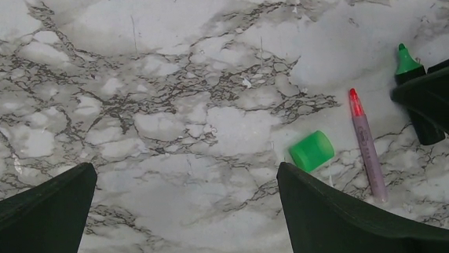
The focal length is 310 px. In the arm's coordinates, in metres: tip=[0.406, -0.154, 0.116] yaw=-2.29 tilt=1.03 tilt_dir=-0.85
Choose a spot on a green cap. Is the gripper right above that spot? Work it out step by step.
Green cap: pixel (313, 150)
Spot straight below the gripper: (165, 172)
Gap right in the image ≈ 0.122 m
Gap up in the image ≈ 0.018 m
Image right, in the arm's axes = (cos(yaw), sin(yaw)) = (cos(-2.29), sin(-2.29)) = (-0.659, -0.752)
Image up, in the arm's axes = (-sin(yaw), cos(yaw)) = (0.752, -0.659)
Move = gap right × image right + gap up × image up = 0.122 × (-0.659, -0.752) + 0.018 × (0.752, -0.659) = (-0.067, -0.104) m
Target = tip + move = (0.406, -0.154) + (-0.067, -0.104) = (0.339, -0.258) m
Distance to move = √((-0.067)² + (-0.104)²) = 0.124 m
Lined up (within 0.02 m)? 0.124 ≥ 0.02, so no
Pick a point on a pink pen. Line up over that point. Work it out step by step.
Pink pen: pixel (366, 142)
Spot straight below the gripper: (165, 172)
Gap right in the image ≈ 0.178 m
Gap up in the image ≈ 0.027 m
Image right, in the arm's axes = (cos(yaw), sin(yaw)) = (cos(-2.29), sin(-2.29)) = (-0.659, -0.752)
Image up, in the arm's axes = (-sin(yaw), cos(yaw)) = (0.752, -0.659)
Move = gap right × image right + gap up × image up = 0.178 × (-0.659, -0.752) + 0.027 × (0.752, -0.659) = (-0.097, -0.152) m
Target = tip + move = (0.406, -0.154) + (-0.097, -0.152) = (0.309, -0.306) m
Distance to move = √((-0.097)² + (-0.152)²) = 0.180 m
Lined up already (within 0.02 m)? 0.180 ≥ 0.02, so no
